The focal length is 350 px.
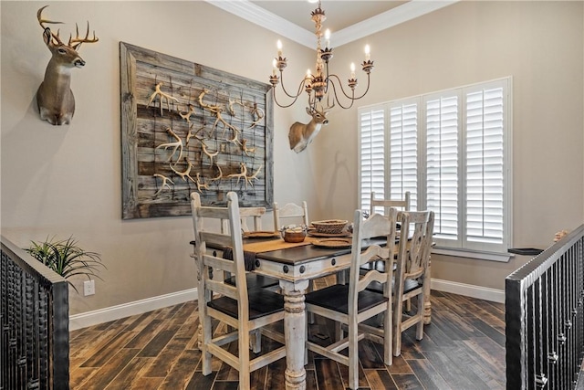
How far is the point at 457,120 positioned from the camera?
378 centimetres

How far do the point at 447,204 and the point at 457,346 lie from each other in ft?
5.56

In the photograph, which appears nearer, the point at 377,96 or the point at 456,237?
the point at 456,237

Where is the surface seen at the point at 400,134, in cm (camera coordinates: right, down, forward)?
(132, -74, 425)

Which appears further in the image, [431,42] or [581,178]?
[431,42]

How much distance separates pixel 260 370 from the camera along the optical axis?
226 centimetres

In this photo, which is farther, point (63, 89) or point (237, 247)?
point (63, 89)

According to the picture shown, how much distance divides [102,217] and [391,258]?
245cm

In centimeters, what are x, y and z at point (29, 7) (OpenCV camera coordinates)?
(-203, -145, 269)

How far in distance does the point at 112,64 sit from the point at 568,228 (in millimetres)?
4387

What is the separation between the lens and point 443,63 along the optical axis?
3.93 metres

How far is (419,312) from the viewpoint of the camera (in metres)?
2.69

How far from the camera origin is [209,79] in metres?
3.79

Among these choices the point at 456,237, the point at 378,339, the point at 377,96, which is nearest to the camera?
the point at 378,339

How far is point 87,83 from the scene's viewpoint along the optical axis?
2.96m

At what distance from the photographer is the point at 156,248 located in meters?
3.42

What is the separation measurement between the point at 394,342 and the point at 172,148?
2.64 m

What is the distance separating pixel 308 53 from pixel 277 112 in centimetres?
114

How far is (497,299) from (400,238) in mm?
1931

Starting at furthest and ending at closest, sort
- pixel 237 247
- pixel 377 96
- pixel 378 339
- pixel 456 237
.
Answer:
1. pixel 377 96
2. pixel 456 237
3. pixel 378 339
4. pixel 237 247

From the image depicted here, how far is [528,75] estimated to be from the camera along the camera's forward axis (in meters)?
3.36

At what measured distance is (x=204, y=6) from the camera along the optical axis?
12.4 feet

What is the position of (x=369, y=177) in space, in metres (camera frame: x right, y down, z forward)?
(1.02, -0.23, 4.60)
